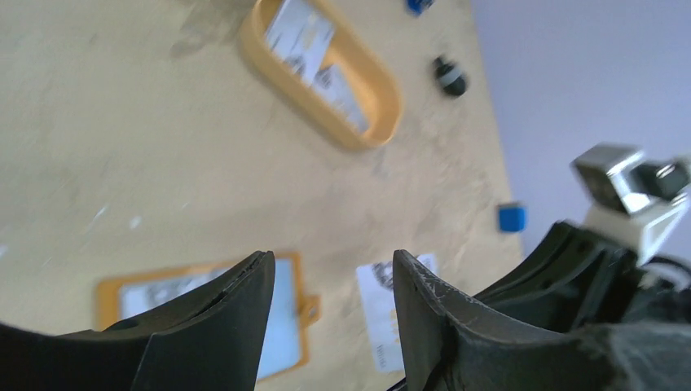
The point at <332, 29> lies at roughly 37.2 cm from the camera.
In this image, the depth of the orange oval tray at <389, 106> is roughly 42.2 cm.
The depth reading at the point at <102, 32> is 25.8 cm.
